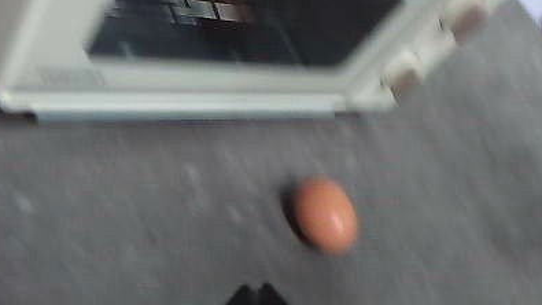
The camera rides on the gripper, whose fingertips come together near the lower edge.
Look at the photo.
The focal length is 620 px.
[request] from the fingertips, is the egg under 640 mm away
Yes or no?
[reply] Yes.
